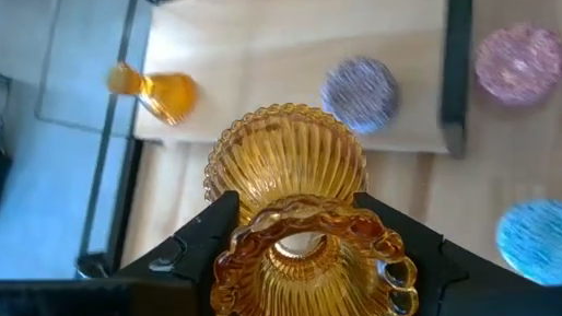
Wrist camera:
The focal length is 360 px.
Looking at this photo, what's the depth of point (178, 131)? Round it.

~0.43 m

What depth does the camera see the amber-orange candle stick holder @ (293, 226) at? Round it.

~0.08 m

Point (397, 171) and point (26, 244): which one is nearer to the camera?

point (397, 171)

